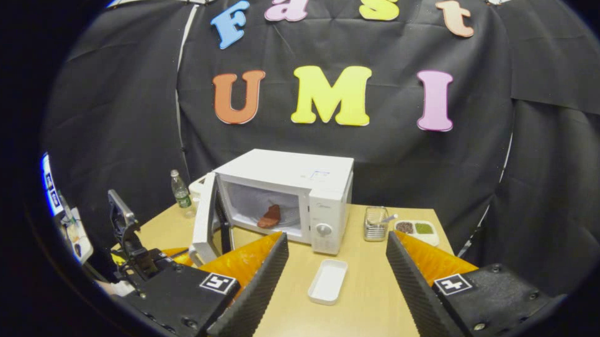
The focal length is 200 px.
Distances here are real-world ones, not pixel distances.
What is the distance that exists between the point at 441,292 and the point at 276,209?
69.0 cm

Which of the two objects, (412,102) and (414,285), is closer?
(414,285)

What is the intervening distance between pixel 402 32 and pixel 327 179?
0.808m

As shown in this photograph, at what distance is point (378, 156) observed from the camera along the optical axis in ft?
2.657

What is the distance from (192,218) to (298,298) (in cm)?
54.2

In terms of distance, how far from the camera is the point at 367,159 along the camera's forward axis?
83.2 cm

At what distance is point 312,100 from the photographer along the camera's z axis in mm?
849

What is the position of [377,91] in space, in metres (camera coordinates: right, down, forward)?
(0.319, -0.370, 0.736)

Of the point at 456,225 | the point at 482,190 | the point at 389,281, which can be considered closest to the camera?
the point at 389,281

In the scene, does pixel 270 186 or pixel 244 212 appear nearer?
pixel 270 186

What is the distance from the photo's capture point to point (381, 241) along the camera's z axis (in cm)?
57.4

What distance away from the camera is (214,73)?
2.984 feet

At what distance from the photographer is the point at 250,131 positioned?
97.3 cm

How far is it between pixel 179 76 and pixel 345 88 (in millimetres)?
1030

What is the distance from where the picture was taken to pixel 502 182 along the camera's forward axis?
570 millimetres

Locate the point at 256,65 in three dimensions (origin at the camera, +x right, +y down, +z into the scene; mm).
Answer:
(-241, -572, 849)

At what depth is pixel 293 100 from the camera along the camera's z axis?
2.871 feet

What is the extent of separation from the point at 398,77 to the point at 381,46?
0.185 m

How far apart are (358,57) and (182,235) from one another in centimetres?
108.5

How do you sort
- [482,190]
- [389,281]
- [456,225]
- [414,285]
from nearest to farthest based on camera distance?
[414,285], [389,281], [482,190], [456,225]

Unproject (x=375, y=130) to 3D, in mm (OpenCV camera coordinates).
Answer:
(318, -184, 784)

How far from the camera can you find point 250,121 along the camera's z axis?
955 millimetres

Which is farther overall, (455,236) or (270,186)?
(455,236)
